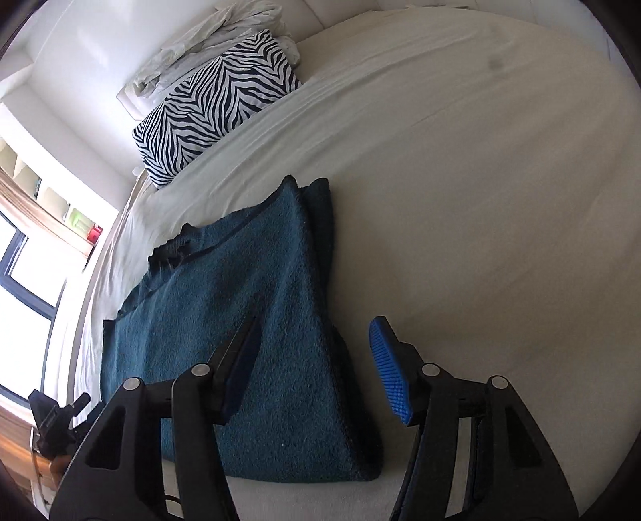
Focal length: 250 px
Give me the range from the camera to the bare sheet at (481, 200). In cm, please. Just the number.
14.8
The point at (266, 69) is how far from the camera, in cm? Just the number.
49.3
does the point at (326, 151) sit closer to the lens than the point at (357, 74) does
Yes.
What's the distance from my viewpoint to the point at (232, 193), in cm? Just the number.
34.6
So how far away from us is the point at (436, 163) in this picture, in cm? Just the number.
18.6
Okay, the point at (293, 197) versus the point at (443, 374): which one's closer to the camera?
point at (443, 374)
